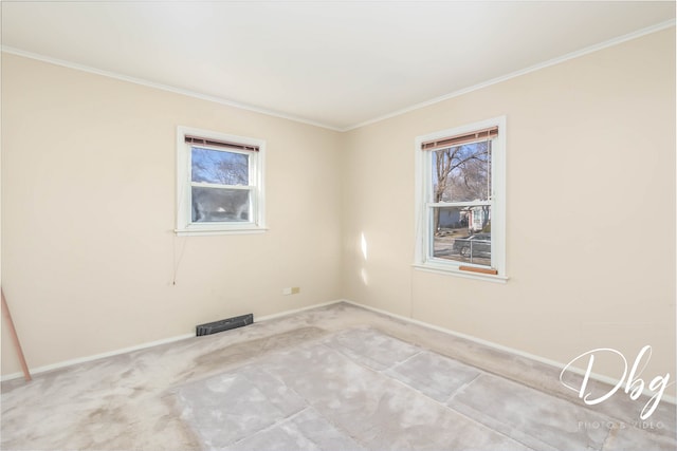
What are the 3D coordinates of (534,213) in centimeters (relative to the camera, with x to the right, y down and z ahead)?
(168, -10, 277)

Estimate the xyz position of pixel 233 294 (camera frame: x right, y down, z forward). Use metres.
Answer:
(-1.19, 0.77, 3.65)

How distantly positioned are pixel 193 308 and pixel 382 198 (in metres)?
2.51

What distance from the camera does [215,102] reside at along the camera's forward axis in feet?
11.4

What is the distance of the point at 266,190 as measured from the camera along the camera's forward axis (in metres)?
3.89

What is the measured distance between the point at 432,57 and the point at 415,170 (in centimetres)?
132

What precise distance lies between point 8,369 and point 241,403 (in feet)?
6.27

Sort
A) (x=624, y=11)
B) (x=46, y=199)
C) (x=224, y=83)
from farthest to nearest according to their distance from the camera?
(x=224, y=83) > (x=46, y=199) > (x=624, y=11)

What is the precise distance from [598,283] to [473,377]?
3.87ft

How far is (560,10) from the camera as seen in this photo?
202cm

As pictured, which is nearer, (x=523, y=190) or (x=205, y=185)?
(x=523, y=190)

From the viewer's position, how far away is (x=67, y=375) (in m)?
2.51

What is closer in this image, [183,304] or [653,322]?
[653,322]

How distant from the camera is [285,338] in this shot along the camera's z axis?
3275 millimetres

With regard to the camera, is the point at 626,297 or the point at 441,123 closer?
the point at 626,297

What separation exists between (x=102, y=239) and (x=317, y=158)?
2.59 metres

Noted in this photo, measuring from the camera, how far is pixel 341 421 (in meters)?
1.95

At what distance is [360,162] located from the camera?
14.4 ft

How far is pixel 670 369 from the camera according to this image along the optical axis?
7.09ft

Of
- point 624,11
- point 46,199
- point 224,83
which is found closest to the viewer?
point 624,11

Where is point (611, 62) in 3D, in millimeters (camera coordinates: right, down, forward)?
(1999, -1191, 2369)

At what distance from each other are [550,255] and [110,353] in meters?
3.89

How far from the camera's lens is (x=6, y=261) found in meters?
2.47
